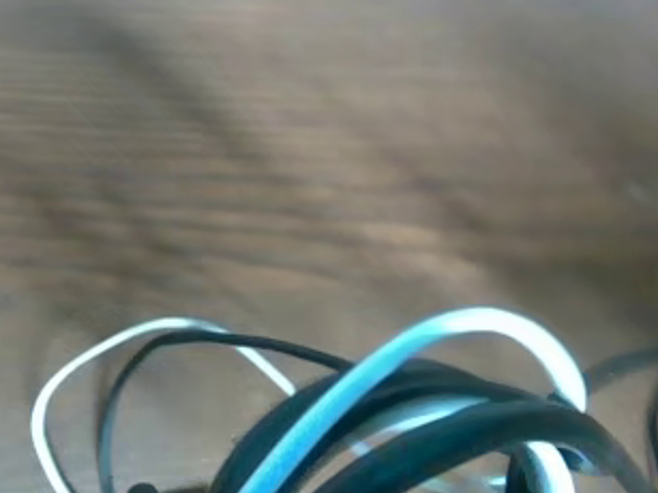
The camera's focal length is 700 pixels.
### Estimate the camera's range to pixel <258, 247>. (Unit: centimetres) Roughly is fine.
36 centimetres

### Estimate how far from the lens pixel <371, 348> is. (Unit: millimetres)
370 millimetres

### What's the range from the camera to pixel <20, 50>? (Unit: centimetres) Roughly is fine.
34 centimetres

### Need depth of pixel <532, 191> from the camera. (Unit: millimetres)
442 millimetres

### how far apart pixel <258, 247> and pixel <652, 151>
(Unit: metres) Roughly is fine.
0.28 metres

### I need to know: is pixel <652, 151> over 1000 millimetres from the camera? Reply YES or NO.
NO

